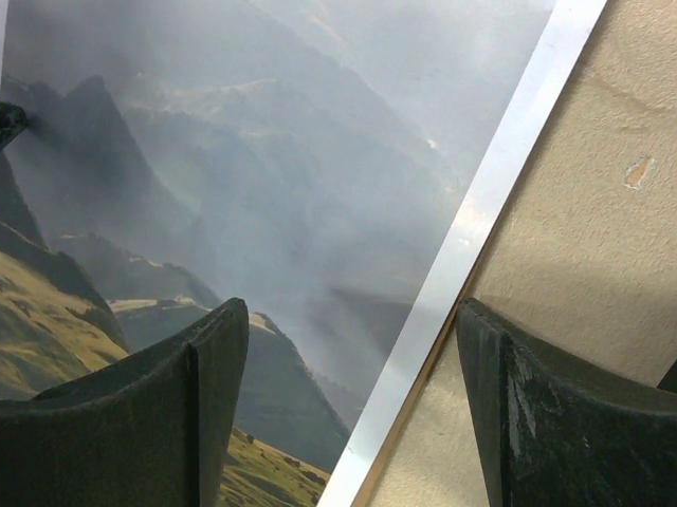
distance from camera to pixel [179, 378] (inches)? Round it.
4 inches
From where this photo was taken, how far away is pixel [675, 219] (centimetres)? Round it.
12 centimetres
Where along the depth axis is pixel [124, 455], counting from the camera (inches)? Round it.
3 inches
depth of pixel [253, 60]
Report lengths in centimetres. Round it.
18 centimetres
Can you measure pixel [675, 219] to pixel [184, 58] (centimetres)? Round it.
19 centimetres
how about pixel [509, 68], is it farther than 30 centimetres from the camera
No
